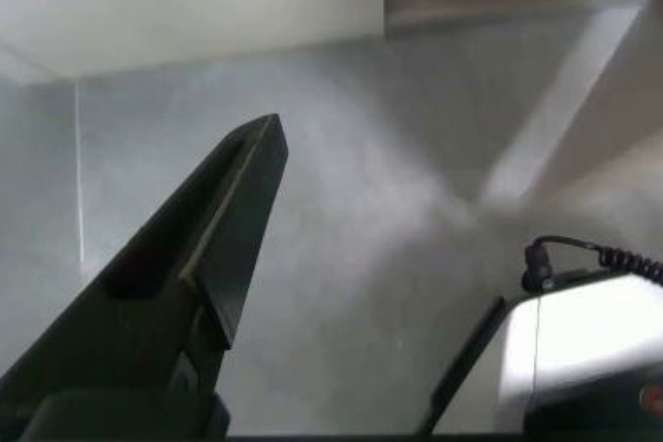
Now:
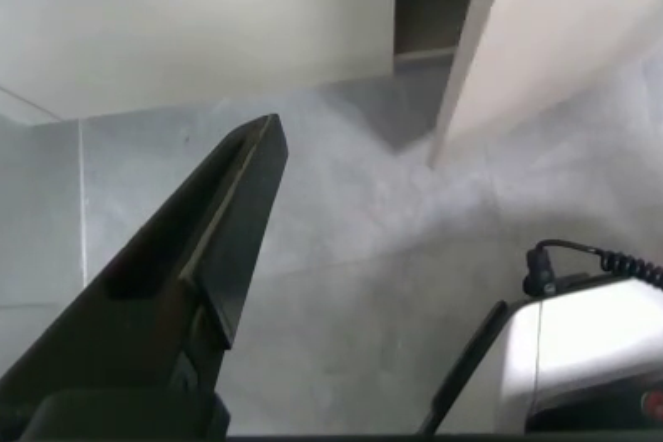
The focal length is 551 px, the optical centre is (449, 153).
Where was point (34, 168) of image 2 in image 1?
[32, 129]
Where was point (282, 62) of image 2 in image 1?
[273, 19]
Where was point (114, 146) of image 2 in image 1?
[111, 112]
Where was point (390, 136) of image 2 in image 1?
[382, 102]
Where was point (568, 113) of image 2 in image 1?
[556, 80]
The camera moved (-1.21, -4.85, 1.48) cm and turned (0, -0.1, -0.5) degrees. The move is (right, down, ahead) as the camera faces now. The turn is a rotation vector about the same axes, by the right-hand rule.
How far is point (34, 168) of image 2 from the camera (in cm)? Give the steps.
In image 1: (32, 129)
Lens distortion: small
Without the rotation = (32, 129) rotated by (0, 0.1, 0.5) degrees = (34, 125)
Shift in y = 125 - 168 = -43 px
Pixels from centre = 125 - 153 = -28 px
Depth = (focal length * move down - pixels from centre * move ahead) / shift = (551 * (-4.85) - (-28) * 1.48) / (-43) = (-2672.35 - (-41.44)) / (-43) = -2630.91 / (-43) = 61.2 cm
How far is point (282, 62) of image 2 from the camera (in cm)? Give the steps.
In image 1: (273, 19)
Lens distortion: small
Without the rotation = (273, 19) rotated by (0, 0.1, 0.5) degrees = (275, 18)
Shift in y = 18 - 62 = -44 px
Pixels from centre = 18 - 153 = -135 px
Depth = (focal length * move down - pixels from centre * move ahead) / shift = (551 * (-4.85) - (-135) * 1.48) / (-44) = (-2672.35 - (-199.8)) / (-44) = -2472.55 / (-44) = 56.2 cm
